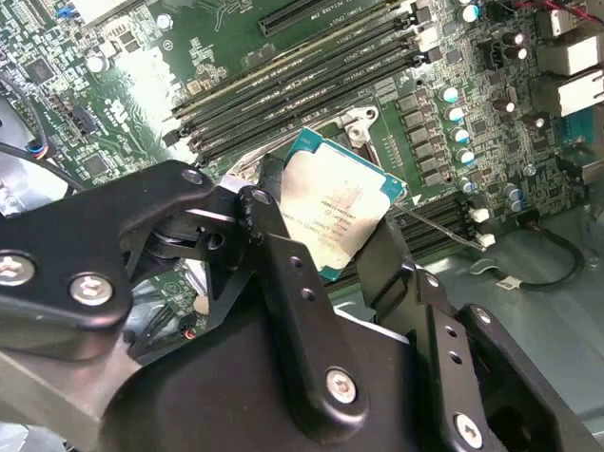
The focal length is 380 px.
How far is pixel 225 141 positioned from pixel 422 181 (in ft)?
0.422

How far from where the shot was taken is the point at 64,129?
22.7cm

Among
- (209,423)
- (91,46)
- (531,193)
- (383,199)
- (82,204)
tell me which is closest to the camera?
(209,423)

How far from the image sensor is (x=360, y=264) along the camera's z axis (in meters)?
0.150

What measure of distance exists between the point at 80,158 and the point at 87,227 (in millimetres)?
197

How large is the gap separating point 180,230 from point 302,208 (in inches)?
2.10

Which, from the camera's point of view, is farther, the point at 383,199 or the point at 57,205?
the point at 383,199

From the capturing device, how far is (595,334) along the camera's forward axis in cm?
18.3

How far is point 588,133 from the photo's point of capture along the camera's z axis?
0.223 meters

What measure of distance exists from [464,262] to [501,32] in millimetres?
147

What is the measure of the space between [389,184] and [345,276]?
14.7cm

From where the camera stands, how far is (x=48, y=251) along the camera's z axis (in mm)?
62

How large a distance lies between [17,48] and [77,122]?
0.046 metres

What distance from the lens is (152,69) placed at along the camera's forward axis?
0.212m

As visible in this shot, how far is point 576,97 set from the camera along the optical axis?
0.194 m

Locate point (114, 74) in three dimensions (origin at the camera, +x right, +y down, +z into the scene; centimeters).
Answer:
(-10.7, -8.7, 21.3)

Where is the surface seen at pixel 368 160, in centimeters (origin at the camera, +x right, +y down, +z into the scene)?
(4.2, -4.2, 23.8)

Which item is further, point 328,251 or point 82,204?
point 328,251

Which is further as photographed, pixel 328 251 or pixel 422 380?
pixel 328 251

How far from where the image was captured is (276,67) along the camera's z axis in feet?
0.693

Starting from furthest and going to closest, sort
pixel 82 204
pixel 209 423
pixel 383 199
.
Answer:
pixel 383 199, pixel 82 204, pixel 209 423

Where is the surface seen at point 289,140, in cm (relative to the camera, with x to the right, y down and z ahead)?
(-0.8, -5.3, 23.0)

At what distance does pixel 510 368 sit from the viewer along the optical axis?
0.096 meters
